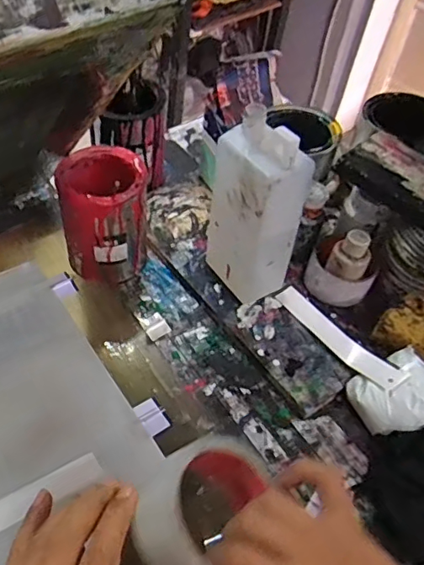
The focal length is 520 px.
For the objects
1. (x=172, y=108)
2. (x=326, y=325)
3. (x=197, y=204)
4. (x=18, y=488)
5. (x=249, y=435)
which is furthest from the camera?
(x=172, y=108)

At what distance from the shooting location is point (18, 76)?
0.319m

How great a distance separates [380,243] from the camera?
0.675 meters

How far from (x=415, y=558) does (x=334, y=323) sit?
0.261 metres

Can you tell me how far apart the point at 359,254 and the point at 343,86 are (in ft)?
5.965

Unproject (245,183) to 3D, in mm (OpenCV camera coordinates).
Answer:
(33, -104, 565)

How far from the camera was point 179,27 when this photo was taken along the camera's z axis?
1.664 meters

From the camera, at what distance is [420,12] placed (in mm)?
2021

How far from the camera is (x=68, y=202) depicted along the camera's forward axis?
602 millimetres

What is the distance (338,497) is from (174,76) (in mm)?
1663

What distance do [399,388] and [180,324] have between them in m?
0.257

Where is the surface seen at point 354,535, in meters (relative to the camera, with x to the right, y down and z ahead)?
(0.086, 0.157, 0.330)

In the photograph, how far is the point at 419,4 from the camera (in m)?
2.024

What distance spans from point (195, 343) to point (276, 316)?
0.106 metres

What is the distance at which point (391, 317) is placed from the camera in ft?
2.095

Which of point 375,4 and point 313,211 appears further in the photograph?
point 375,4

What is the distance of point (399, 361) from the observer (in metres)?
0.618

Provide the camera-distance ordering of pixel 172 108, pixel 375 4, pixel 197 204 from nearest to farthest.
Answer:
pixel 197 204 < pixel 172 108 < pixel 375 4

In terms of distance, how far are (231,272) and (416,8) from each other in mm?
1808

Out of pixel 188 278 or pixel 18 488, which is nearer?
pixel 18 488

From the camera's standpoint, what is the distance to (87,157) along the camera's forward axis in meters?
0.651

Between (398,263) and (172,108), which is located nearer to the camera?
(398,263)

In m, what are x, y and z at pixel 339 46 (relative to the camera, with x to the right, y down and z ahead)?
(0.476, -0.900, 2.133)
